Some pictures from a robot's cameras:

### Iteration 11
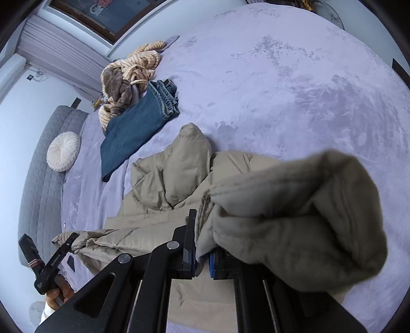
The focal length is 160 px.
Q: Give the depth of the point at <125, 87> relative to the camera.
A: 56.9cm
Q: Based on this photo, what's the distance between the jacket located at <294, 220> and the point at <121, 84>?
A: 79.0cm
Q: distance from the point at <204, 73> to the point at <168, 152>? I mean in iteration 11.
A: 32.5cm
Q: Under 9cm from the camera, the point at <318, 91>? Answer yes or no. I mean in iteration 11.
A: no

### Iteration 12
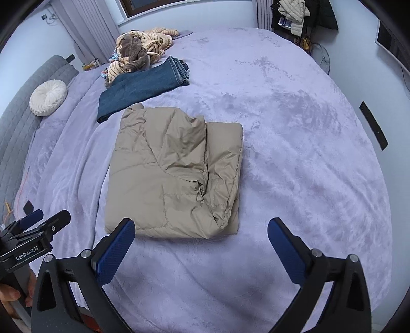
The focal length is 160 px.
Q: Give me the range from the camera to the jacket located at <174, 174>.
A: 27.6cm
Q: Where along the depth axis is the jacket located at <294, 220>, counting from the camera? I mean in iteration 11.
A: 5.7cm
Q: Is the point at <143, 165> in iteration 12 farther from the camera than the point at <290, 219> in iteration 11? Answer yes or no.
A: yes
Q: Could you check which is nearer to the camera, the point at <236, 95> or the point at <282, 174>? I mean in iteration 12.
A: the point at <282, 174>
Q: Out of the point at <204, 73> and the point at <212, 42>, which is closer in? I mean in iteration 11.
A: the point at <204, 73>
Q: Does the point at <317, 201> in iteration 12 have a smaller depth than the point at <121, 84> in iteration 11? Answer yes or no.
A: yes
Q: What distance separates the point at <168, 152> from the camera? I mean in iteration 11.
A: 31.5cm
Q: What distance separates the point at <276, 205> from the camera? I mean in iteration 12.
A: 30.7cm
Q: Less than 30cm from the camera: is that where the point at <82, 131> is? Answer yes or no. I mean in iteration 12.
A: no
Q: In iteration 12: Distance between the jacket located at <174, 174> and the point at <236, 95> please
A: 34.0cm
